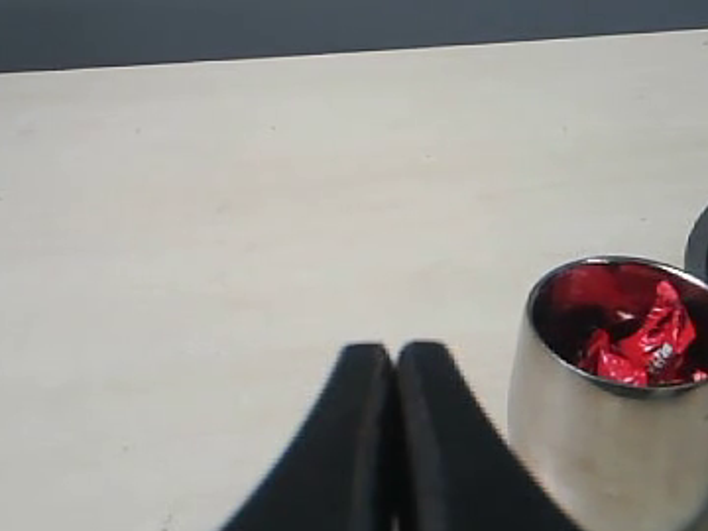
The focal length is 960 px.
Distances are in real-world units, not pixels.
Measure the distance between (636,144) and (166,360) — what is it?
12.78 inches

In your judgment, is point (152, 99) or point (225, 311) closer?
point (225, 311)

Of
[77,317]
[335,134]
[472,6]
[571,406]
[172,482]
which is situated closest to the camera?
[571,406]

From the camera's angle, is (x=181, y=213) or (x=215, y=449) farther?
(x=181, y=213)

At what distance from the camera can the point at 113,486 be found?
0.39 meters

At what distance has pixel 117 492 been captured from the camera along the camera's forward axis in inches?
15.08

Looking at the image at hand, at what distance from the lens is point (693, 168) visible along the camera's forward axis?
571 mm

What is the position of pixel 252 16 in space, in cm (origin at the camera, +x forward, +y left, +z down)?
(92.1, 9.8, -24.1)

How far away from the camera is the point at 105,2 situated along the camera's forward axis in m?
0.90

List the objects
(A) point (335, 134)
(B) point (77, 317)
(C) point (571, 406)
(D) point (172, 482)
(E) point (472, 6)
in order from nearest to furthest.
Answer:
(C) point (571, 406)
(D) point (172, 482)
(B) point (77, 317)
(A) point (335, 134)
(E) point (472, 6)

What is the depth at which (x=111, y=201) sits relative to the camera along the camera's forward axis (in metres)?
0.55

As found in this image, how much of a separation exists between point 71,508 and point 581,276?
0.21 metres

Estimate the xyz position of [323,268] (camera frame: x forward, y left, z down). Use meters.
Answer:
(0.497, 0.016, 0.001)

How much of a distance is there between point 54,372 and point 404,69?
1.176 feet

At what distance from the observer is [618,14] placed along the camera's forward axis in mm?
956

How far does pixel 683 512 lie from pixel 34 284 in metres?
0.32

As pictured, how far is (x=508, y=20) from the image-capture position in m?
0.95

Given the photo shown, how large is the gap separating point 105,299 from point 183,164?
132 millimetres

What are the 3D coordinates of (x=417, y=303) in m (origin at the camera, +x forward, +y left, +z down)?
(0.471, -0.031, 0.018)

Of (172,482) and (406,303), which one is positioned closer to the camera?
(172,482)

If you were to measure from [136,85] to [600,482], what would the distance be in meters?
0.46

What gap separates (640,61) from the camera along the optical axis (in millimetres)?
695

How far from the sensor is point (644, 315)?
380mm
